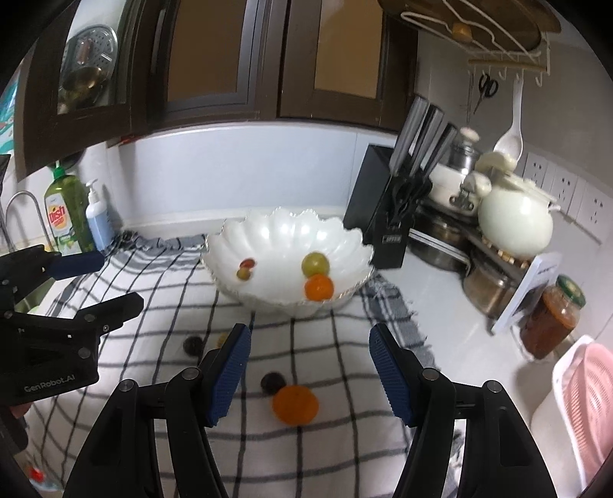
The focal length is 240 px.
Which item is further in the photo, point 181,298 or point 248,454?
point 181,298

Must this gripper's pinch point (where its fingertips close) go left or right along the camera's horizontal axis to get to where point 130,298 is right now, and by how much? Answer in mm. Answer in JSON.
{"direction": "left", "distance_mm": 119}

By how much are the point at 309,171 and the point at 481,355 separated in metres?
0.51

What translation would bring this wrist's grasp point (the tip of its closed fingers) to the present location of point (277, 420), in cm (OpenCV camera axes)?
(-3.6, 13.4, 8.4)

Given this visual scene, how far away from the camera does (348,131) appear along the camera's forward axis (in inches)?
18.44

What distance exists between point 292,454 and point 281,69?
0.68m

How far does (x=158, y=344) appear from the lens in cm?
27.1

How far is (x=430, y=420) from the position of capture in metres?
0.05

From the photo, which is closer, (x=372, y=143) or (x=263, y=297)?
(x=263, y=297)

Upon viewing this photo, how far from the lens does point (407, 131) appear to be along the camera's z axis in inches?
10.94

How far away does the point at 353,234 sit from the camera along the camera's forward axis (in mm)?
442

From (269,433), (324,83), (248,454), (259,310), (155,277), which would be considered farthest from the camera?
(324,83)

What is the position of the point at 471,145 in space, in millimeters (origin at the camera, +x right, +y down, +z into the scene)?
(351, -258, 378)

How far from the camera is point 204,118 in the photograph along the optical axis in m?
0.47

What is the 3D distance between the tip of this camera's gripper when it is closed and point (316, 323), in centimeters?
21.5

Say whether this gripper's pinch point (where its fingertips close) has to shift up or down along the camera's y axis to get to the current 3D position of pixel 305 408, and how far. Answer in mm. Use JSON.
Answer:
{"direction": "down", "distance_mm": 106}

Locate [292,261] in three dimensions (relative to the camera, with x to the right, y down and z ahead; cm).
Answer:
(-3.3, -0.5, 44.8)

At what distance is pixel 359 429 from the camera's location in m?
0.21

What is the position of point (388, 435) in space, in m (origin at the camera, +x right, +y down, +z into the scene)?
(0.087, 0.190, 0.200)

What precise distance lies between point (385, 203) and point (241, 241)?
280 mm

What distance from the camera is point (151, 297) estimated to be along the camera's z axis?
342 mm

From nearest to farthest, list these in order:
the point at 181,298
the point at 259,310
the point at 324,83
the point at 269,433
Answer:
the point at 269,433 → the point at 259,310 → the point at 181,298 → the point at 324,83

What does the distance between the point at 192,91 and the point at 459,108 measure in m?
0.70

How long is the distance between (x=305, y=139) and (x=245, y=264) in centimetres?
29.5

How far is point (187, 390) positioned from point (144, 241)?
0.52 metres

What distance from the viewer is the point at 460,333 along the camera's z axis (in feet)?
1.09

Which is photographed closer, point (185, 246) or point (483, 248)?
point (483, 248)
